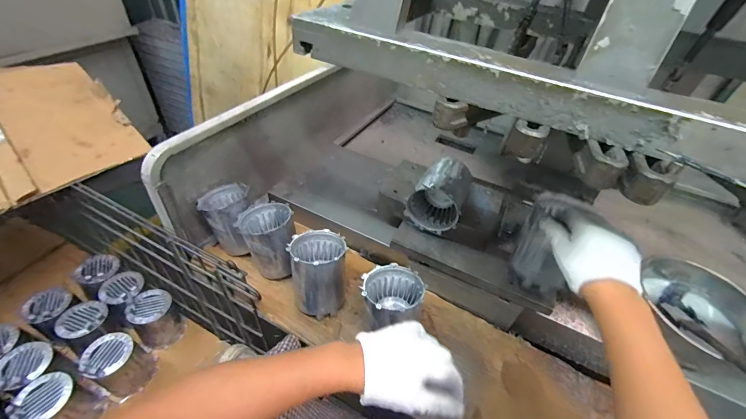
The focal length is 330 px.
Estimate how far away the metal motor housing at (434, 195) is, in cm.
59.6
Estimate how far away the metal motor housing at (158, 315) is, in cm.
76.9
